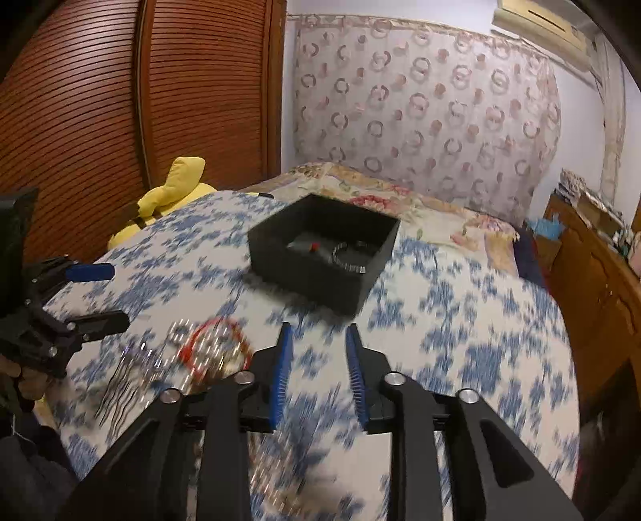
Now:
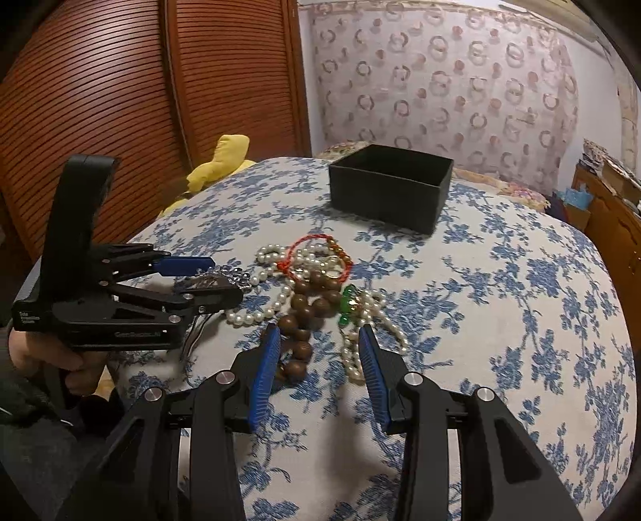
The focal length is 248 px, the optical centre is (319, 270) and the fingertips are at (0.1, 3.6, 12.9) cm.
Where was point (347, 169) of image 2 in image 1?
[264, 243]
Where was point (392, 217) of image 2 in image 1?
[312, 295]
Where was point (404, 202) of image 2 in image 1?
[323, 283]
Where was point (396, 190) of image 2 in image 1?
[315, 272]
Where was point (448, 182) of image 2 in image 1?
[391, 242]
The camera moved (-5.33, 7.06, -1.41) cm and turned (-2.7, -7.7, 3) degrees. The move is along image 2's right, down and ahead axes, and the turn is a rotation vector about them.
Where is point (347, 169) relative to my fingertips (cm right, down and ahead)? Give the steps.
In image 1: (264, 243)
Lens distortion: too large to triangulate
Depth ≈ 25.3 cm
Right of the camera ≈ 3.1 cm
Down from the camera ≈ -11.0 cm
From the fingertips = (right, down, depth) - fingertips = (3.1, -11.0, 25.3) - (0.1, 3.6, 12.9) = (3.0, -14.6, 12.4) cm
Between the fingers? no
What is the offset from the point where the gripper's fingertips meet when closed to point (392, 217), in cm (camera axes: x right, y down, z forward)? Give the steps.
In image 1: (312, 295)
Lens distortion: small
Corrected for the turn = (312, 295) rotated by (2.7, 7.7, -3) degrees = (346, 283)
Shift in y = 283 - 217 = 66 px
Pixels from centre = 283 - 270 = 13 px
Depth = (focal length · move down - pixels from centre · move ahead) / shift = (248 · 7.06 - 13 · (-1.41)) / 66 = (1750.88 - (-18.33)) / 66 = 1769.21 / 66 = 26.8 cm
Right of the camera ≈ 8.3 cm
Down from the camera ≈ -6.0 cm
From the fingertips = (right, down, depth) - fingertips = (8.3, -6.0, 26.8) - (0.1, 3.6, 12.9) = (8.2, -9.6, 13.9) cm
Between the fingers? no
